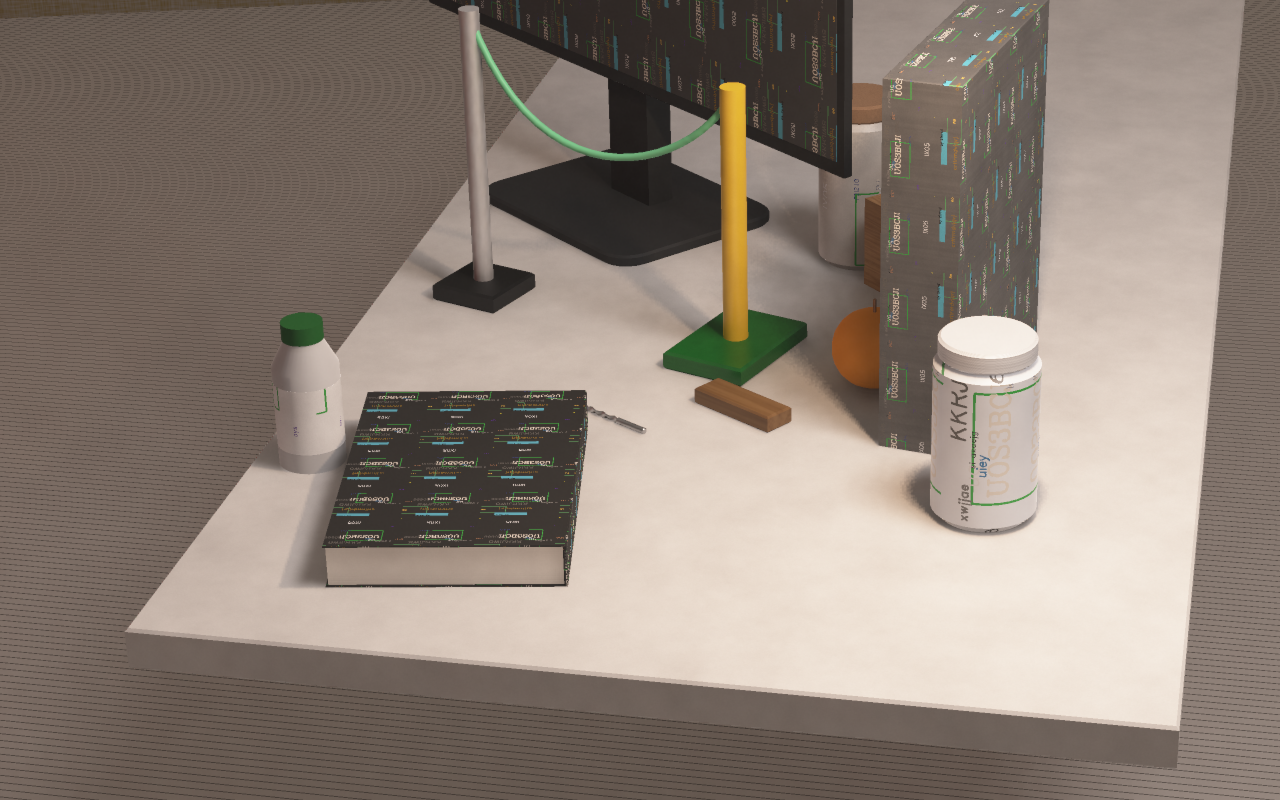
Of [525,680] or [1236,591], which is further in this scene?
[1236,591]

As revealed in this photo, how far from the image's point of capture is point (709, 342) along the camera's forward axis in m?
2.12

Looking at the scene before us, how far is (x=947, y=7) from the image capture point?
114.05 inches

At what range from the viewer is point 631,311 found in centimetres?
221.7

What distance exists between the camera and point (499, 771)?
2.73 metres

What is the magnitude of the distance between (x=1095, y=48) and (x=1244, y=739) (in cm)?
69.9

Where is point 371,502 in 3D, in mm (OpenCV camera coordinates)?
(-180, 69, 1868)

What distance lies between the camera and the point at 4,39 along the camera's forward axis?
190.54 inches

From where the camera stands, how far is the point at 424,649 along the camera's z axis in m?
1.75

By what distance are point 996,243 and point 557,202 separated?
53.4 cm

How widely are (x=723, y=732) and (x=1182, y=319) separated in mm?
798

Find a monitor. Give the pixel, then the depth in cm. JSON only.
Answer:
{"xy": [686, 75], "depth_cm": 227.5}

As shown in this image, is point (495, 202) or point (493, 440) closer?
point (493, 440)

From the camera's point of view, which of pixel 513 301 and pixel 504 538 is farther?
pixel 513 301

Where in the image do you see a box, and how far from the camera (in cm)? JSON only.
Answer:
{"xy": [958, 195], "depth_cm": 188.3}

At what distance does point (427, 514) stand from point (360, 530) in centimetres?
4.7

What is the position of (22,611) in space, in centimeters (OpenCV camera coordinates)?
(-67.4, 23.1, 303.5)

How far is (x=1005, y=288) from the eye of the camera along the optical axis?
2029mm

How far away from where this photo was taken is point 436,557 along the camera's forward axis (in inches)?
71.52
